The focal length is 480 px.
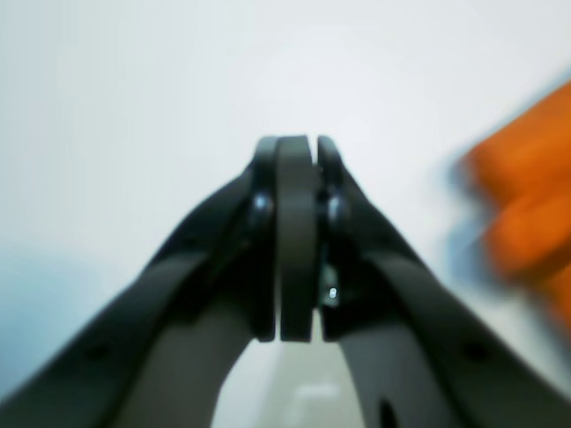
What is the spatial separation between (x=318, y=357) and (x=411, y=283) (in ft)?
0.54

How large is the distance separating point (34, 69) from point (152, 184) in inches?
3.69

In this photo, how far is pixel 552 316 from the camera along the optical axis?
22.1 centimetres

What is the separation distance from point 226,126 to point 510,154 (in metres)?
0.14

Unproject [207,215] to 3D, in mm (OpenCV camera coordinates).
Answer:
(-15, 0, 94)

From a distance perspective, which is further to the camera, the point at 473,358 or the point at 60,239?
the point at 60,239

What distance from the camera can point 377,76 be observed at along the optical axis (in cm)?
22.5

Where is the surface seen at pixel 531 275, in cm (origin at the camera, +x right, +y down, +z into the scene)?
(11.4, 2.8, 22.1)

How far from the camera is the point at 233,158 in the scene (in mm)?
239

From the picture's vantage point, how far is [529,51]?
0.21m

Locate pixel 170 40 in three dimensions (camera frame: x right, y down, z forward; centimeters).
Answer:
(-5.9, -9.0, 24.6)

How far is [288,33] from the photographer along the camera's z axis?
23.6 centimetres

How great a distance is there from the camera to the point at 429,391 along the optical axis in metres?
0.06

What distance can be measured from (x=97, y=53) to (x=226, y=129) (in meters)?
0.08

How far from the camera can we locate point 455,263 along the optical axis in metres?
0.22

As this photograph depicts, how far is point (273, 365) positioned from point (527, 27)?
19.8cm

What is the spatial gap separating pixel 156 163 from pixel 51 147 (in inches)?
2.36

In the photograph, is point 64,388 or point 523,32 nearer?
point 64,388

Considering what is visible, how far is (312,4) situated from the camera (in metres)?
0.23

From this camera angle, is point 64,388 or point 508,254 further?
point 508,254

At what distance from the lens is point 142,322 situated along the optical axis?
0.07 meters
